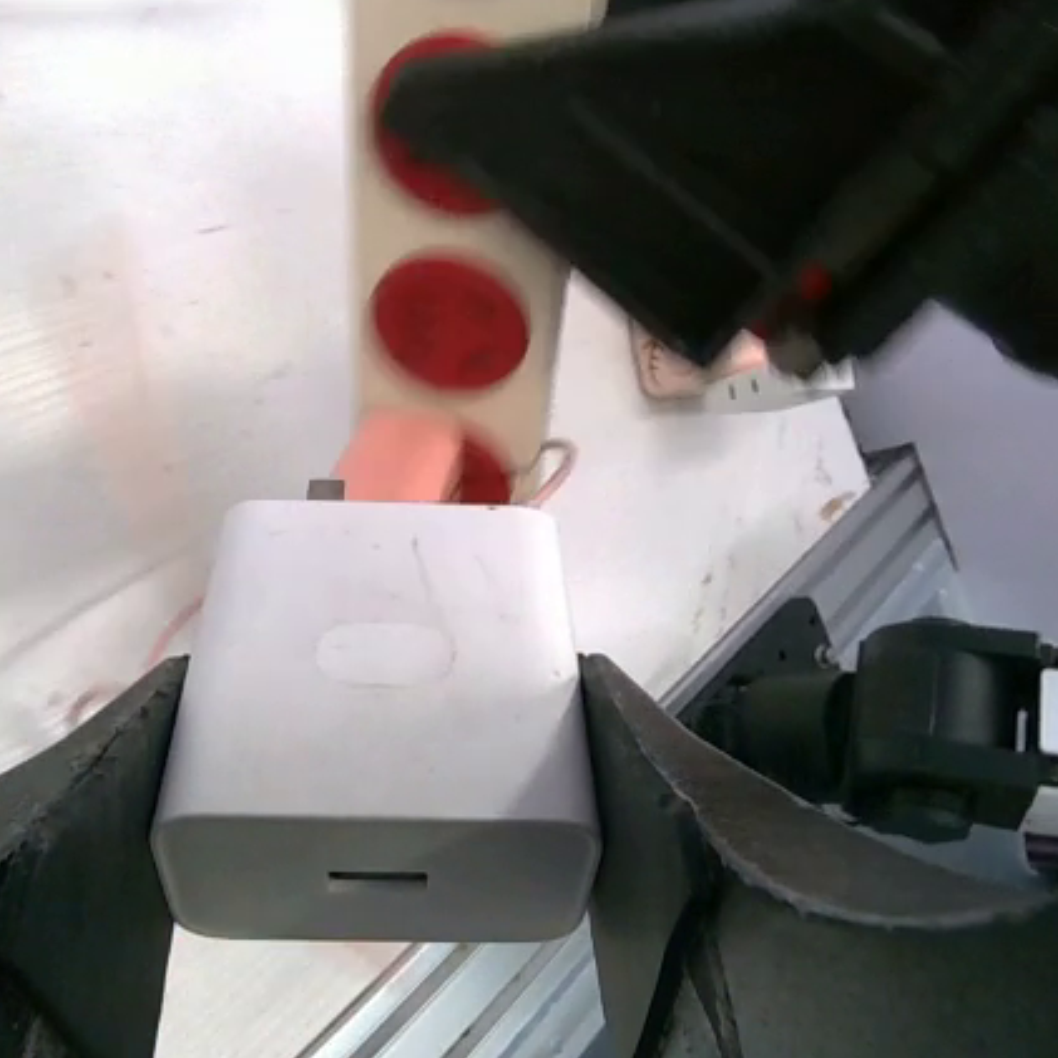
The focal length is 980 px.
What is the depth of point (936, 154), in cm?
14.6
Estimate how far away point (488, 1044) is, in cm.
37.7
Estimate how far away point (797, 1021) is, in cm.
6.0
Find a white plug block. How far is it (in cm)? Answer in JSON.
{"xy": [375, 777], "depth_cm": 11.5}
